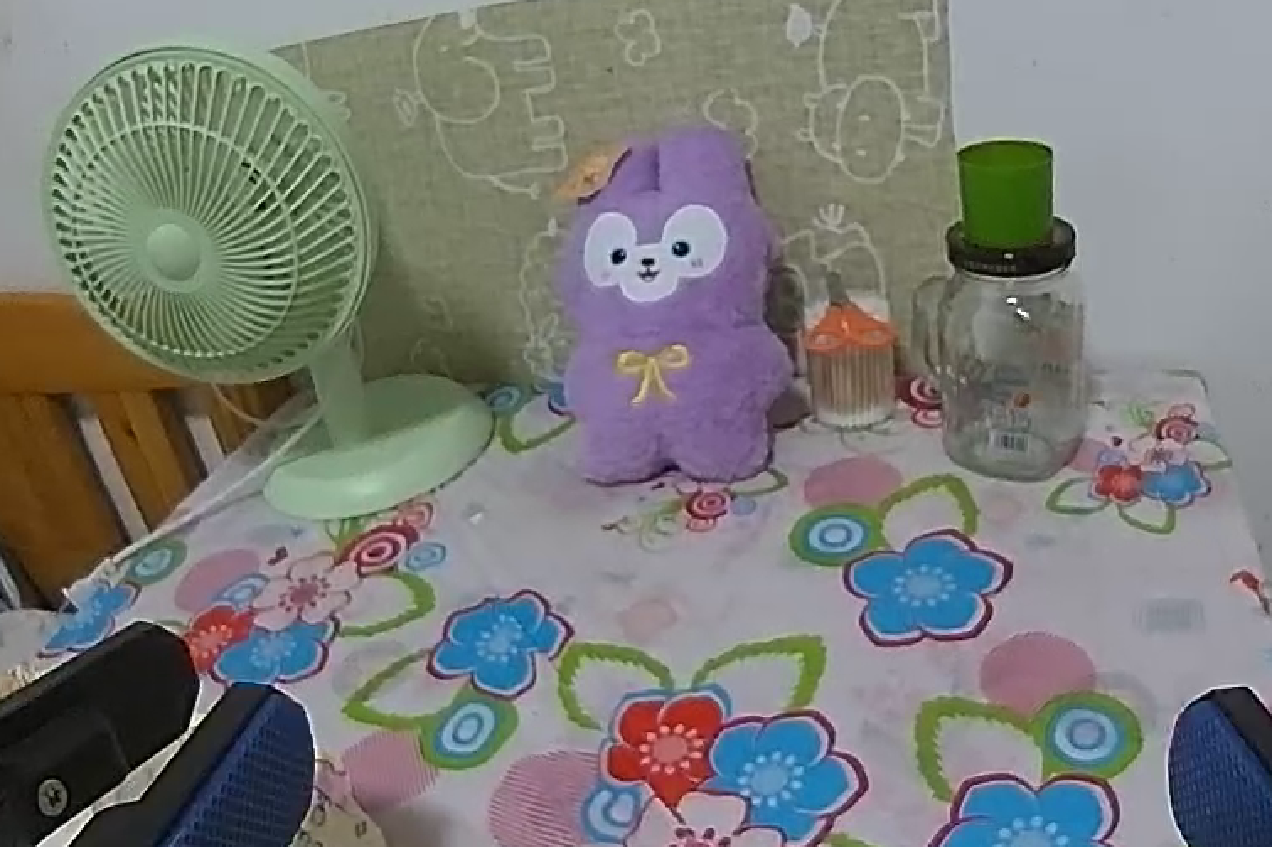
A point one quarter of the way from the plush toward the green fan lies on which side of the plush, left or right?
Left.
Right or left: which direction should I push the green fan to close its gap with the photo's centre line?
Right.
